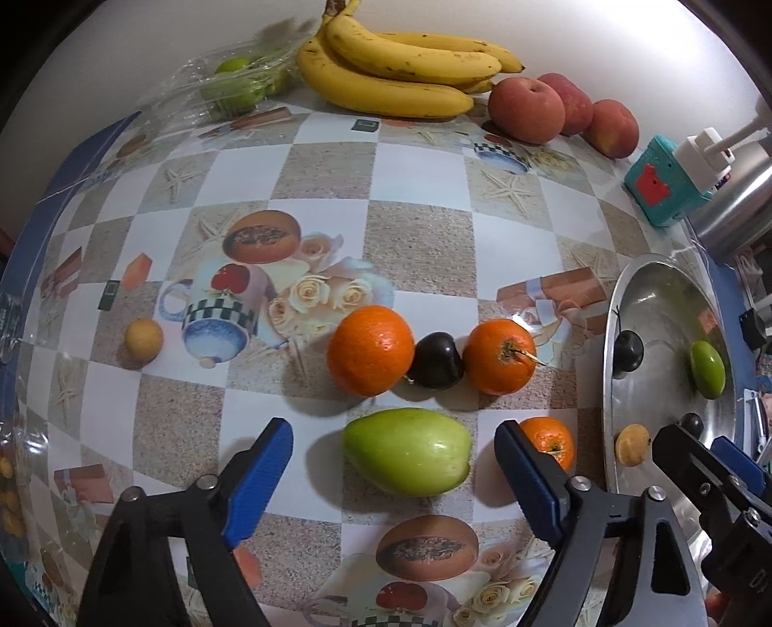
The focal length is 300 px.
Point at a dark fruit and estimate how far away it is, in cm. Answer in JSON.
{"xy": [438, 366], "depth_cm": 13.4}
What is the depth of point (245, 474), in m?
0.071
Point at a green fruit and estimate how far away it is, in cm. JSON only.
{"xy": [411, 451], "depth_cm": 10.7}
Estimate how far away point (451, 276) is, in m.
0.168
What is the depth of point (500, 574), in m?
0.121
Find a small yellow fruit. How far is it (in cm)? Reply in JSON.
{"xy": [143, 338], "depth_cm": 12.3}
